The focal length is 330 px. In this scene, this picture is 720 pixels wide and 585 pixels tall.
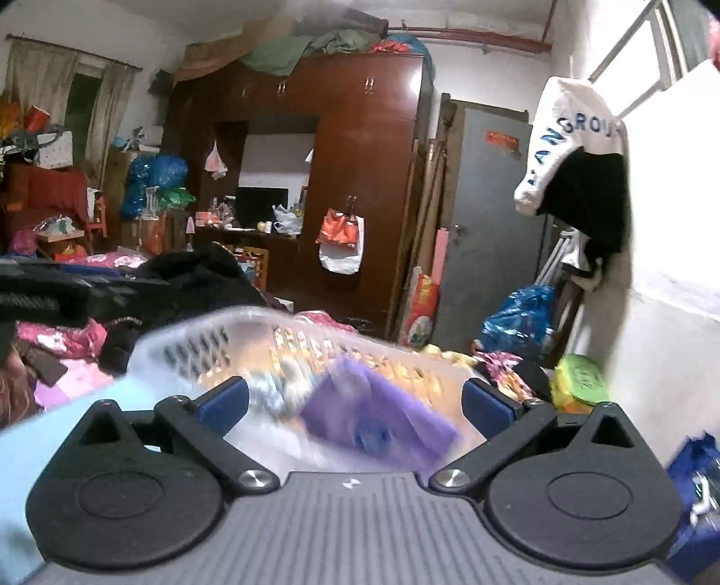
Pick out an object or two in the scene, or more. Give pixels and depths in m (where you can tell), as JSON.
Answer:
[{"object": "grey door", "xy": [486, 225], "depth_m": 2.415}, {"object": "cluttered bed", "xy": [77, 374]}, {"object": "brown wardrobe", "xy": [360, 180], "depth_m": 2.350}]

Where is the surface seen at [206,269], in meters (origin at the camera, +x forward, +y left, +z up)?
(1.334, 0.642, 0.136)

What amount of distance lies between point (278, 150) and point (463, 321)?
2.344 metres

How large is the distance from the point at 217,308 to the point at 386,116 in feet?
6.036

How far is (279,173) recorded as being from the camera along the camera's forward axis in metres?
3.057

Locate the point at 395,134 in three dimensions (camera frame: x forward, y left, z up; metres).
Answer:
(2.201, -0.274, 1.203)

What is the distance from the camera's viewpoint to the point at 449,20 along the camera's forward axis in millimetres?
2187

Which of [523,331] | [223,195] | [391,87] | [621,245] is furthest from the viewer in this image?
[223,195]

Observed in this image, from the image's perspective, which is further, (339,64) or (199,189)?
(199,189)

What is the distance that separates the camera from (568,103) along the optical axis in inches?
35.32

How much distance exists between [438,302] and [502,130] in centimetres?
149.6

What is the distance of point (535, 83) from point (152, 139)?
12.565ft

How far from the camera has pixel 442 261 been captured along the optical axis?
2.602 meters

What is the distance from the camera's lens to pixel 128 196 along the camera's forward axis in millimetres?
2619

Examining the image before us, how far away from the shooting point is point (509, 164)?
89.06 inches

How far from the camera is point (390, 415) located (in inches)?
9.43

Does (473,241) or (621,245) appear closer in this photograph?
(621,245)

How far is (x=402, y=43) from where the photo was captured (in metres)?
2.060
